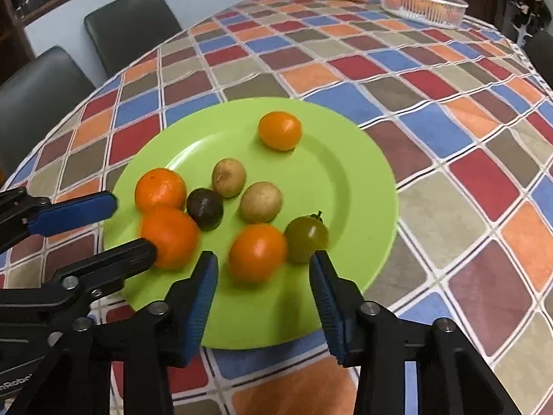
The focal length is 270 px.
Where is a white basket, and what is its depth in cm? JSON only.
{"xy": [431, 7], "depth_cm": 45.1}
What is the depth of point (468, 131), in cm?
22.4
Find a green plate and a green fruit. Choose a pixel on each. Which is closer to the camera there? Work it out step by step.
Green plate: at (337, 173), depth ~ 19.6 cm
Green fruit: at (306, 234), depth ~ 14.8 cm
Compare the depths: 14.8 < 19.6
Closer to the camera: green fruit
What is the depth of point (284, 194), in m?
0.20
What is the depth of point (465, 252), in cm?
14.8
